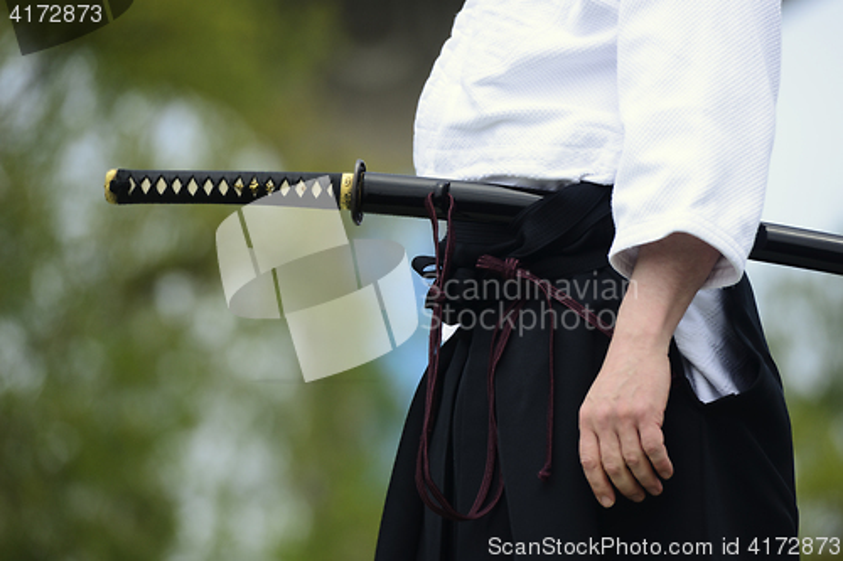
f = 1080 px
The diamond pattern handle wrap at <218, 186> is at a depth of 43.8in.
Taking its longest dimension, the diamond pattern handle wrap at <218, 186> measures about 9.8in.
